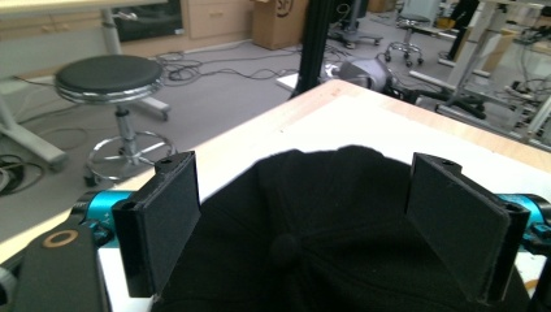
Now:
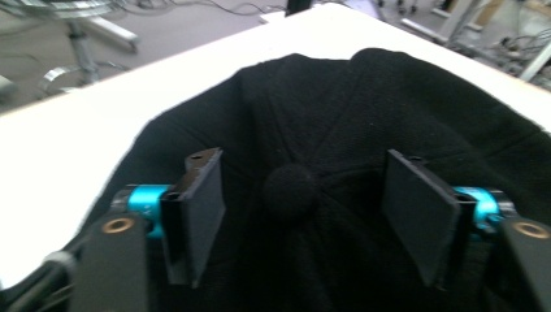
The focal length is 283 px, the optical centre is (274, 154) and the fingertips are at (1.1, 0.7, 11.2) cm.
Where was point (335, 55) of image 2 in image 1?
[329, 144]
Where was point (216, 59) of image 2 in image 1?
[239, 143]
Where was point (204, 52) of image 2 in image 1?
[230, 138]
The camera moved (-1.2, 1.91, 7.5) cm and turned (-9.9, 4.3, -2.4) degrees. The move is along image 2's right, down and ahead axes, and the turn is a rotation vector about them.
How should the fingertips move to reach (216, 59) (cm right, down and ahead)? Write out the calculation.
In image 1: (239, 143)
Lens distortion: small
With the camera's turn undone = (239, 143) rotated by (9.9, -4.3, 2.4) degrees = (218, 91)
Disparity in y = 91 − 59 = 32 px
Pixels from centre = 91 − 154 = -63 px
Depth = (focal length × move down − pixels from centre × move ahead) / disparity = (283 × 1.91 − (-63) × 7.5) / 32 = (540.53 − (-472.5)) / 32 = 1013.03 / 32 = 31.7 cm
Right of the camera ≈ -6.5 cm
Down from the camera ≈ -10.8 cm
From the fingertips = (right, down, depth) − fingertips = (-6.5, -10.8, 31.7) − (1.1, 0.7, 11.2) = (-7.6, -11.5, 20.5) cm
Would the fingertips close on that exact spot? no
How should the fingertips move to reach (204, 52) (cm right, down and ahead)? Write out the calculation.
In image 1: (230, 138)
Lens distortion: small
With the camera's turn undone = (230, 138) rotated by (9.9, -4.3, 2.4) degrees = (208, 85)
Disparity in y = 85 − 52 = 33 px
Pixels from centre = 85 − 154 = -69 px
Depth = (focal length × move down − pixels from centre × move ahead) / disparity = (283 × 1.91 − (-69) × 7.5) / 33 = (540.53 − (-517.5)) / 33 = 1058.03 / 33 = 32.1 cm
Right of the camera = (x − centre x) × depth / focal length = (204 − 274) × 32.1 / 283 = -7.9 cm
Down from the camera = (y − centre y) × depth / focal length = (52 − 154) × 32.1 / 283 = -11.6 cm
From the fingertips = (right, down, depth) − fingertips = (-7.9, -11.6, 32.1) − (1.1, 0.7, 11.2) = (-9.0, -12.3, 20.9) cm
Would the fingertips close on that exact spot? no
